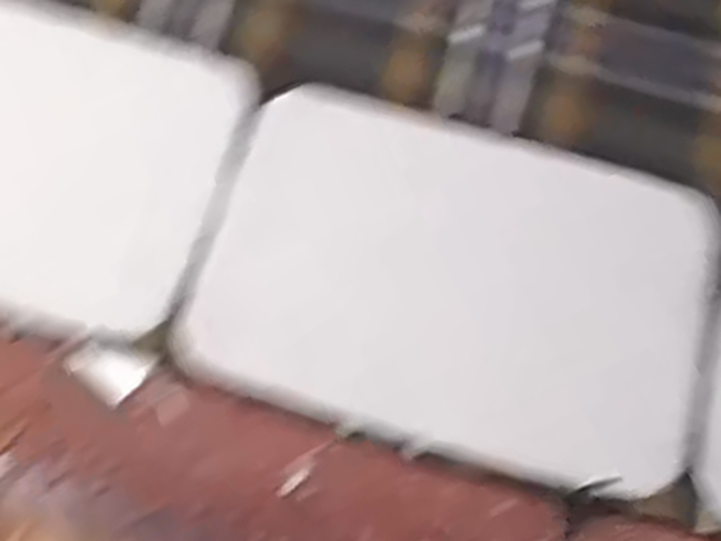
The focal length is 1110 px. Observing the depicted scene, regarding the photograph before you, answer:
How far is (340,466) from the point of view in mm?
421

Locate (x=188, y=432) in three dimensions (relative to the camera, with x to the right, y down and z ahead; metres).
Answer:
(-0.065, 0.060, 0.428)

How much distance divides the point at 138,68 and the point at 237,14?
0.161 ft

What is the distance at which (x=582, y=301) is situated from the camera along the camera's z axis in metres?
0.468

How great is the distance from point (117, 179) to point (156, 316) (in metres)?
0.061

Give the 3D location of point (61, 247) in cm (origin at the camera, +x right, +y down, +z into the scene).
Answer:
(-11.9, -1.0, 44.4)

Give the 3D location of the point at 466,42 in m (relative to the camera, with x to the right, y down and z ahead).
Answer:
(0.046, -0.099, 0.473)

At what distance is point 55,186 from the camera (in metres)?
0.453

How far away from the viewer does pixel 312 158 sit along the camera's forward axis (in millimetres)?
467

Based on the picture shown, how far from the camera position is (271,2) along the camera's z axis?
1.568 ft

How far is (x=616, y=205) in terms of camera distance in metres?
0.458

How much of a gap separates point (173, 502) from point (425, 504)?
9.4cm

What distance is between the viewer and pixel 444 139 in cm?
46.6

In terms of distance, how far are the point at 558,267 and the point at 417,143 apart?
3.11 inches

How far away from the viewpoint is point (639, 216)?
45.6 centimetres

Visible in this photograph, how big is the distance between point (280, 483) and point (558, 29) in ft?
0.734

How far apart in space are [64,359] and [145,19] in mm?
151

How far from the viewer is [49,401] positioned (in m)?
0.429
